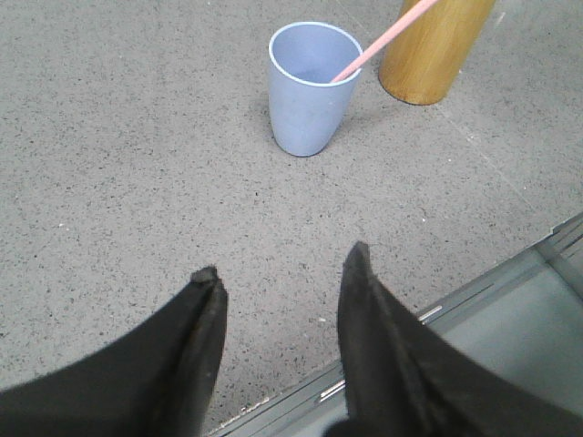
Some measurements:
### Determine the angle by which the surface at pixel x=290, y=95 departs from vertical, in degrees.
approximately 7 degrees

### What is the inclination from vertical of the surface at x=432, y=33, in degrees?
approximately 3 degrees

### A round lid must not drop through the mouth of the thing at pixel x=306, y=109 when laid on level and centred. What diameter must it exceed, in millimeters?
approximately 73mm

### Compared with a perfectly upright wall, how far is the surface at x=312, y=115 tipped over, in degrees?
approximately 8 degrees

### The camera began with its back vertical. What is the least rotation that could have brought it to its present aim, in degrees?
approximately 58 degrees

